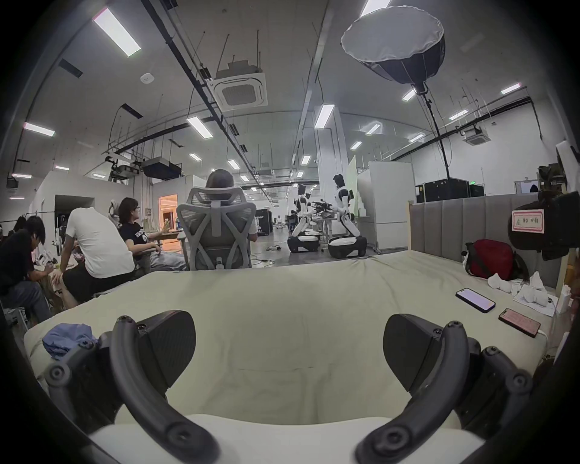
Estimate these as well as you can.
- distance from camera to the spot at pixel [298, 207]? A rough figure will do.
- 384 cm
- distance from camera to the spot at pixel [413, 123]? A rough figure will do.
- 527 cm
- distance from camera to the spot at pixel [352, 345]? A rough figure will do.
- 32 cm
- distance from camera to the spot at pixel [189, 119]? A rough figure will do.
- 302 cm
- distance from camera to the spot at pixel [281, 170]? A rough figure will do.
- 763 cm
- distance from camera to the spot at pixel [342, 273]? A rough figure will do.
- 84 cm
